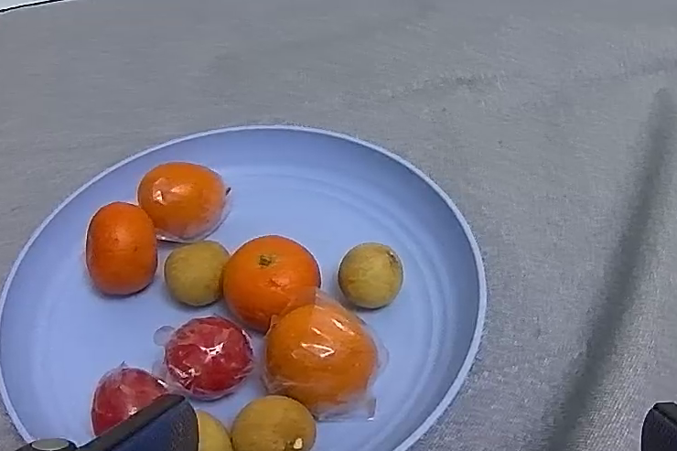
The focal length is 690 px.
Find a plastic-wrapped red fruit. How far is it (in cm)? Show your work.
Pixel: (208, 355)
Opposite edges: (201, 317), (214, 399)
Span in pixels = sqrt((214 - 201)^2 + (399 - 317)^2) = 83 px
Actual span ≈ 3.0 cm
Depth = focal length * actual span / span in pixels = 690 * 3.0 / 83 = 24.9 cm
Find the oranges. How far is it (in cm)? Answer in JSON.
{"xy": [120, 249], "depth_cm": 26.4}
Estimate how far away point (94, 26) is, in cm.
45.6
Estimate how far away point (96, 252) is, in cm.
26.5
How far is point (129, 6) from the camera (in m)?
0.475
